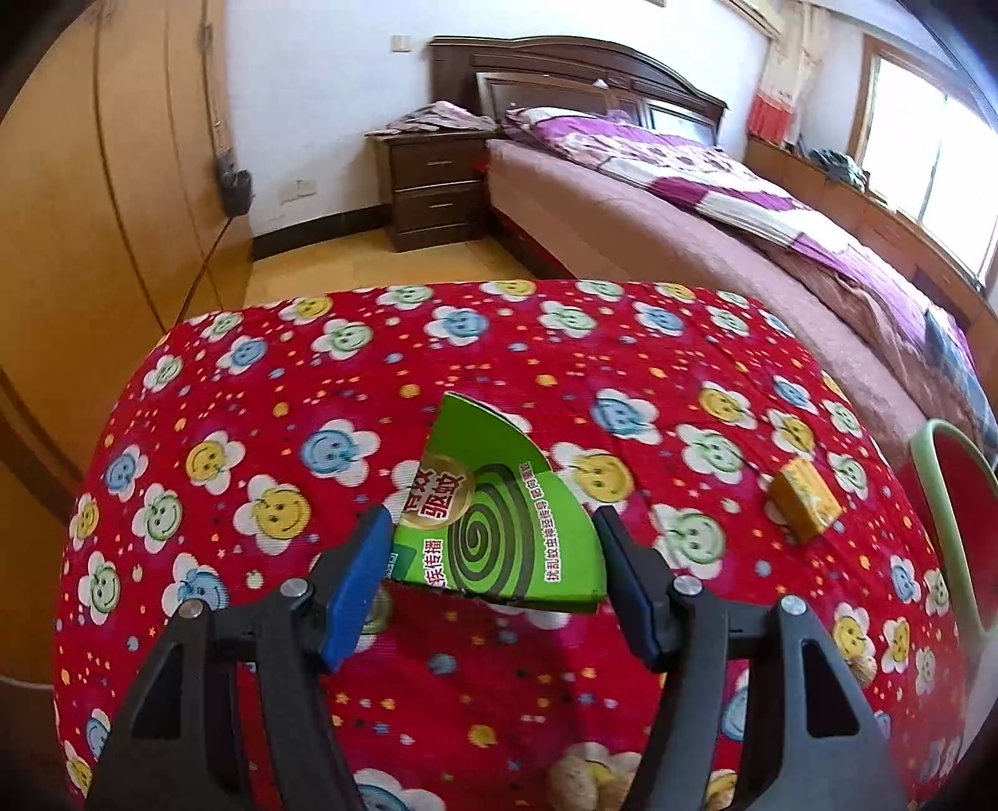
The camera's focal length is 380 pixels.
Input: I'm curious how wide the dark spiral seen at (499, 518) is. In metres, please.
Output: roughly 0.026 meters
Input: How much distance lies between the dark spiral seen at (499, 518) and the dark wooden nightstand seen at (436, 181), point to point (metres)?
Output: roughly 1.570 meters
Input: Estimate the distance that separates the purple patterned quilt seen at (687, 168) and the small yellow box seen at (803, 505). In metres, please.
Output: roughly 1.620 meters
